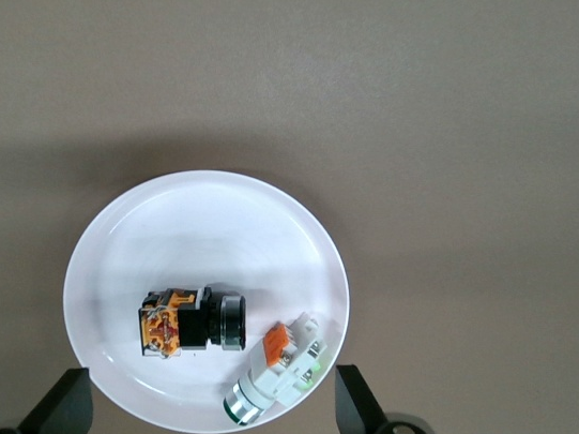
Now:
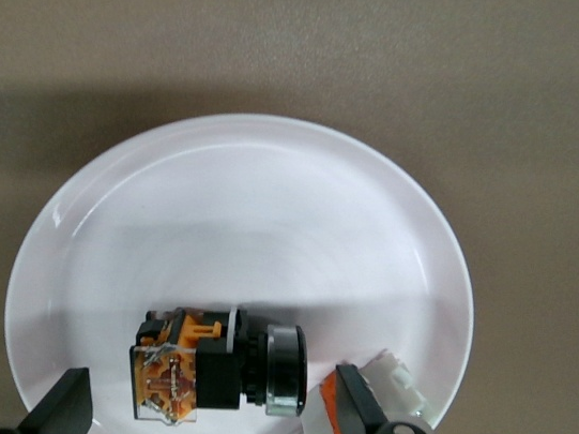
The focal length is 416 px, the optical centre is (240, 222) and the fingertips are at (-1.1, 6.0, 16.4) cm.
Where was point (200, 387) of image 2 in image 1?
[181, 332]
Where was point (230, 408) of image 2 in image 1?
[200, 346]
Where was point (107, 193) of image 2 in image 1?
[123, 218]
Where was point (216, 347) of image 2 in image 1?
[189, 306]
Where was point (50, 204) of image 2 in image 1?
[90, 226]
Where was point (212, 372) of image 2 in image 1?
[188, 323]
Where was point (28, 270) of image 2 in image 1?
[75, 269]
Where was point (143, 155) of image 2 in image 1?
[144, 195]
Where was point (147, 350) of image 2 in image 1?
[149, 310]
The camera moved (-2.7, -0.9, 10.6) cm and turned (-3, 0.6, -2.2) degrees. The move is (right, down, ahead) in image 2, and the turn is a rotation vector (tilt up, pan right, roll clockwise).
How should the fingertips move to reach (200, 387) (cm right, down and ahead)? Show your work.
In image 1: (181, 332)
Lens distortion: small
Without the rotation = (181, 332) rotated by (3, -0.6, 2.2) degrees = (174, 307)
Parallax in y = 307 - 387 = -80 px
Pixels from centre = 307 - 222 = 85 px
Depth = (focal length · move down - pixels from centre · move ahead) / parallax = (416 · (-0.9) - 85 · 10.6) / (-80) = (-374.4 - 901) / (-80) = -1275.4 / (-80) = 15.9 cm
Right of the camera = (x - centre x) · depth / focal length = (200 - 240) · 15.9 / 416 = -1.5 cm
Down from the camera = (y - centre y) · depth / focal length = (387 - 222) · 15.9 / 416 = 6.3 cm
From the fingertips = (right, down, depth) - fingertips = (-1.5, 6.3, 15.9) - (-1.1, 6.0, 16.4) = (-0.4, 0.3, -0.5) cm
Between the fingers? yes
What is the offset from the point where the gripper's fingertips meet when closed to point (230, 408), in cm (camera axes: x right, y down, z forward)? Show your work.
In image 1: (200, 346)
Lens distortion: small
Without the rotation = (200, 346) rotated by (3, -0.6, 2.2) degrees = (192, 321)
Parallax in y = 321 - 408 = -87 px
Pixels from centre = 321 - 222 = 99 px
Depth = (focal length · move down - pixels from centre · move ahead) / parallax = (416 · (-0.9) - 99 · 10.6) / (-87) = (-374.4 - 1049.4) / (-87) = -1423.8 / (-87) = 16.4 cm
Right of the camera = (x - centre x) · depth / focal length = (230 - 240) · 16.4 / 416 = -0.4 cm
Down from the camera = (y - centre y) · depth / focal length = (408 - 222) · 16.4 / 416 = 7.3 cm
From the fingertips = (right, down, depth) - fingertips = (-0.4, 7.3, 16.4) - (-1.1, 6.0, 16.4) = (0.7, 1.3, 0.0) cm
Between the fingers? maybe
